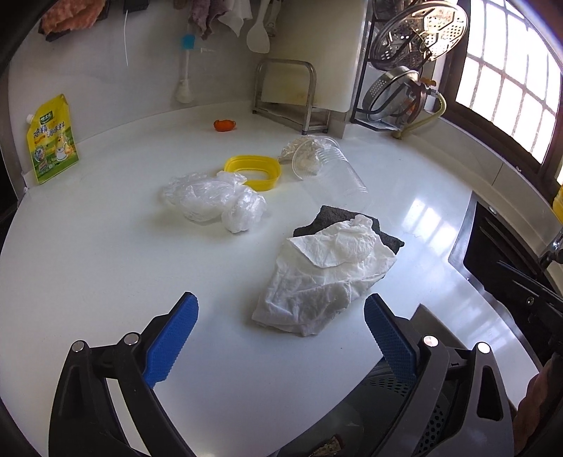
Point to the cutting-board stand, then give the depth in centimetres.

x=311, y=94, 37 cm

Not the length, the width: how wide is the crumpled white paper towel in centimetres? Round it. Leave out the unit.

6

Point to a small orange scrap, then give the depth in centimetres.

x=224, y=124, 40 cm

